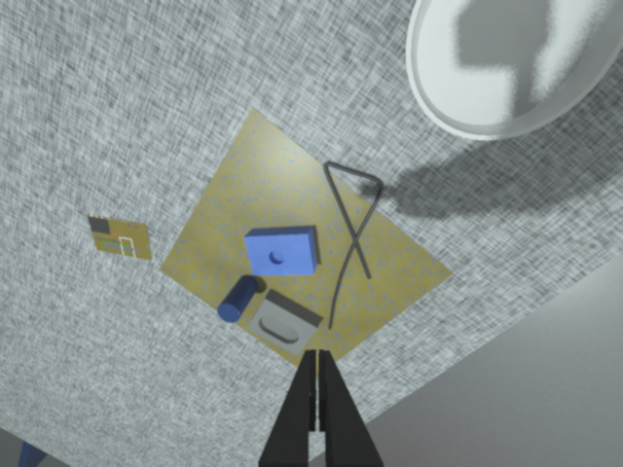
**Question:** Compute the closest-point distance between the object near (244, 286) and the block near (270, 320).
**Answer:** About 0.013 m

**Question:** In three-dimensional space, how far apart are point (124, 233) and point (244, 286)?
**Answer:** About 0.180 m

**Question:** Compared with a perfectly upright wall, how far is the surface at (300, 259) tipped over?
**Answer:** About 90 degrees

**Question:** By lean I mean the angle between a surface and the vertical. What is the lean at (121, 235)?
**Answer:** About 90 degrees

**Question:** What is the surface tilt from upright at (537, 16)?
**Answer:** About 90 degrees

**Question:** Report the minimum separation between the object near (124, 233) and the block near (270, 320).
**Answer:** About 0.156 m

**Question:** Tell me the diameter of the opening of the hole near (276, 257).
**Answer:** About 0.018 m

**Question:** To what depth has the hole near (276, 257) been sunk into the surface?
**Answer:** About 0.008 m

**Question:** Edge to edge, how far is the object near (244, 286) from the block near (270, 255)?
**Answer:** About 0.020 m

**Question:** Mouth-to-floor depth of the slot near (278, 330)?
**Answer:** About 0.007 m

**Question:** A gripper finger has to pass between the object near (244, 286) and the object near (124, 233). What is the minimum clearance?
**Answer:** About 0.123 m

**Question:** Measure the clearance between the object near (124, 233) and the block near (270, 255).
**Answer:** About 0.142 m

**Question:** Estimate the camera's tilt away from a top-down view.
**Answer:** About 26 degrees

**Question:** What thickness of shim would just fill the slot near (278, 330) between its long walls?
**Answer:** About 0.030 m

